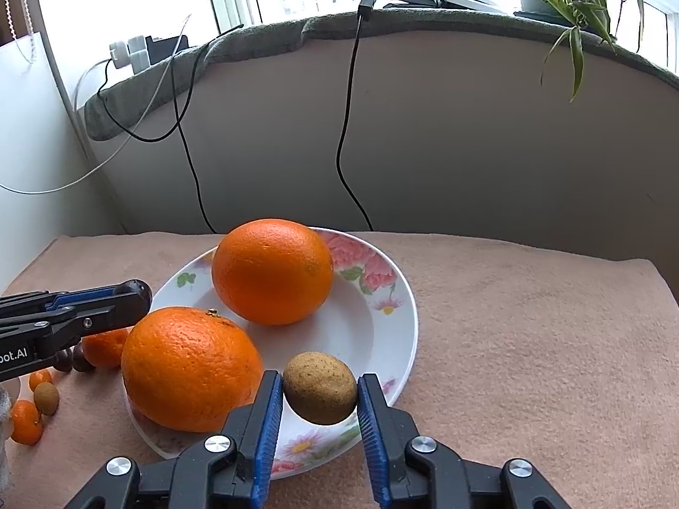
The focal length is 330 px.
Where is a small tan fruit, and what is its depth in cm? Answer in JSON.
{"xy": [321, 391], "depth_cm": 11.1}
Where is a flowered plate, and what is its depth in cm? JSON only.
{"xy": [365, 322], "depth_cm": 18.9}
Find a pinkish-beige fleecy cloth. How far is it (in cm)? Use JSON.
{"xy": [560, 361], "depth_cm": 15.7}
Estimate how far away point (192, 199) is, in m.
0.475
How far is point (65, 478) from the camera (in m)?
0.152
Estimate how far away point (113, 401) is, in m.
0.198
